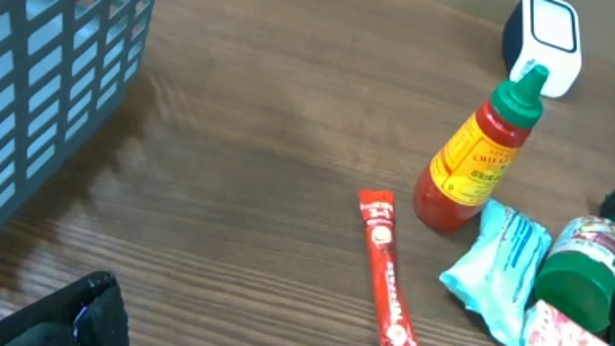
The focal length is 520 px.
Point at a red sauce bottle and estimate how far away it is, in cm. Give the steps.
Location: (459, 179)
Opposite edges: (461, 127), (508, 163)
Size in the image = sqrt((508 - 461)^2 + (163 - 127)^2) = 59 px
Real size ≈ 4.8 cm
Depth = focal length * real size / size in the image = 520 * 4.8 / 59 = 42.3 cm
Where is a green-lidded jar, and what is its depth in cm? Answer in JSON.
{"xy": [590, 260], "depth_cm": 44.0}
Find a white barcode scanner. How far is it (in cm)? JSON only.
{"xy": [540, 32], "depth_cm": 69.1}
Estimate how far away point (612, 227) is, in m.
0.474
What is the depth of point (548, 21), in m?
0.705
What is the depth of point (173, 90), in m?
0.492
